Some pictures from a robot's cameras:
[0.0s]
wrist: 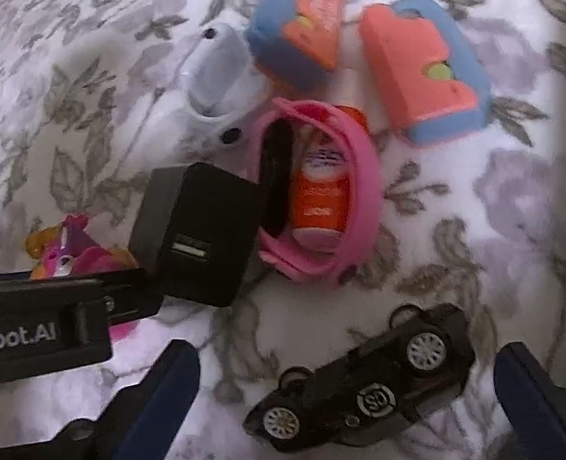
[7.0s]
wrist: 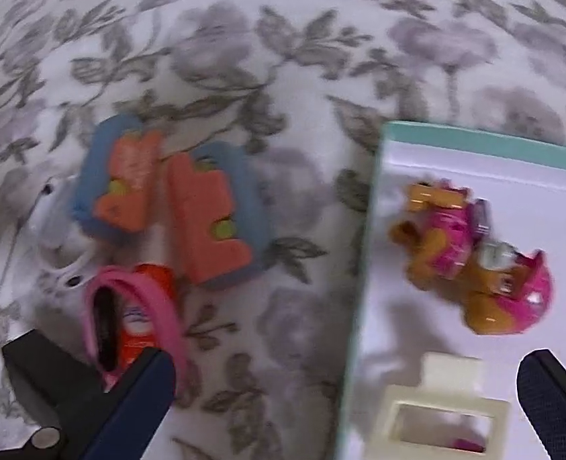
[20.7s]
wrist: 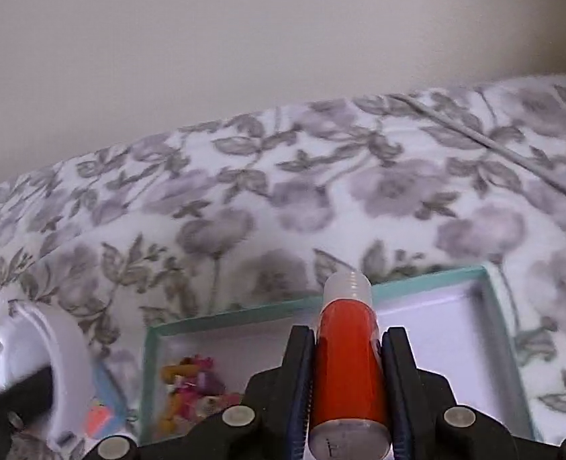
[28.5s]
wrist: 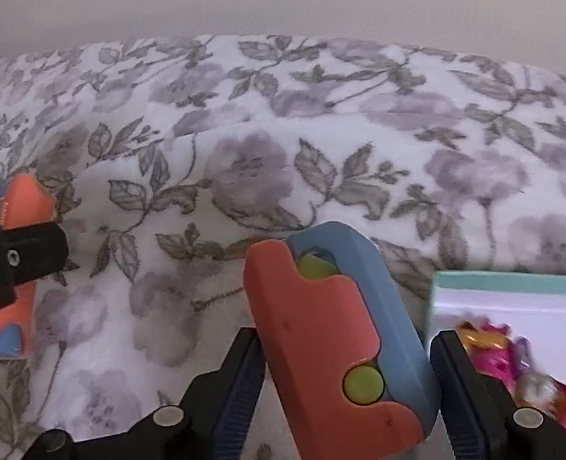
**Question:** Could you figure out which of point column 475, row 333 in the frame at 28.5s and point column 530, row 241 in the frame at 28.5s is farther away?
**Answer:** point column 530, row 241 in the frame at 28.5s

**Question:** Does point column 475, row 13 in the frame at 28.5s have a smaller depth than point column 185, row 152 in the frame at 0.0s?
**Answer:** no

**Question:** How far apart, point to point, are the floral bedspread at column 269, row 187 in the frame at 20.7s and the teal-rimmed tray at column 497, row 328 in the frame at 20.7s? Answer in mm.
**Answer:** 223 mm

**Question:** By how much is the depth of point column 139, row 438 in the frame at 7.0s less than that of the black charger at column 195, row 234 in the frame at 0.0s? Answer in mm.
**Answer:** 44 mm

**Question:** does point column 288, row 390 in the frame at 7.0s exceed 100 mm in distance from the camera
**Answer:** yes

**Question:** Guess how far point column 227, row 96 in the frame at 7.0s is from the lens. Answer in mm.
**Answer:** 239 mm

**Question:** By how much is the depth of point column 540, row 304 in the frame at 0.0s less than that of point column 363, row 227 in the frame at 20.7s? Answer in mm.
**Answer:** 190 mm

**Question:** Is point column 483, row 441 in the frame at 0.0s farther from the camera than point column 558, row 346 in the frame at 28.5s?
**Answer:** no

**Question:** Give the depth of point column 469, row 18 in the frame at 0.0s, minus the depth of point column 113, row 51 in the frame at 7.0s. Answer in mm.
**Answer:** -107 mm

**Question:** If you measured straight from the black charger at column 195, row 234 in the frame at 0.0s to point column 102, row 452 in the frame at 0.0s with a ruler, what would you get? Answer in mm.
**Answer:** 73 mm

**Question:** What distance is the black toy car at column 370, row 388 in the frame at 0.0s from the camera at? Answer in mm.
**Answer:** 103 mm

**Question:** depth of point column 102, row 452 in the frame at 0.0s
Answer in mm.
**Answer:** 68 mm

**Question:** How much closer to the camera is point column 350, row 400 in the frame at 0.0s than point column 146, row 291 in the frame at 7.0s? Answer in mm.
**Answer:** 62 mm

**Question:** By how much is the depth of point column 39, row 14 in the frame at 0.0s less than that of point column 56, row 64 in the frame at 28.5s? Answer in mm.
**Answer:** 126 mm

